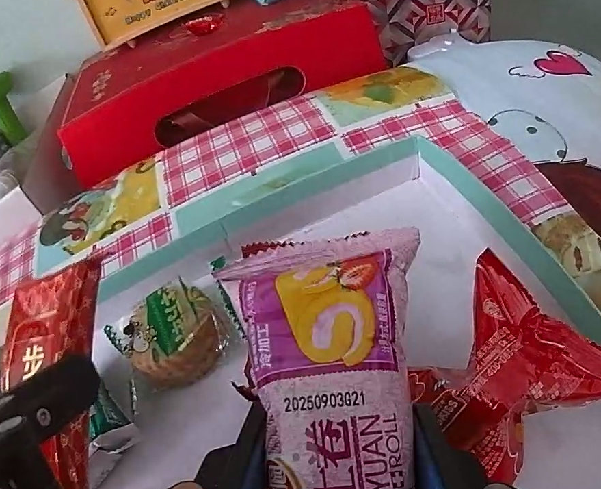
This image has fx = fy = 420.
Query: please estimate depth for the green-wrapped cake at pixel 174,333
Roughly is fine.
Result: 7 inches
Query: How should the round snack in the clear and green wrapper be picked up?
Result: Grip it lightly around its sides so the snack inside doesn't crumble.
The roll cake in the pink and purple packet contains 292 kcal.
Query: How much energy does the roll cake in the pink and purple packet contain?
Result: 292 kcal
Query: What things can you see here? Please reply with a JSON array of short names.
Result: ["pink and purple roll cake packet", "round snack in clear and green wrapper", "red wrapped snacks", "shallow box with a teal rim", "red cardboard box with a handle hole", "checked patterned tablecloth", "white item with a pink heart design", "black gripper parts"]
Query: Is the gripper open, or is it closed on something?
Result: Closed around a snack packet
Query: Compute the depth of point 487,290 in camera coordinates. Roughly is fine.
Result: 5 inches
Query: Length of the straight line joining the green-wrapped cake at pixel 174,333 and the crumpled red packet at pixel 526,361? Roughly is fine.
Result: 6 inches
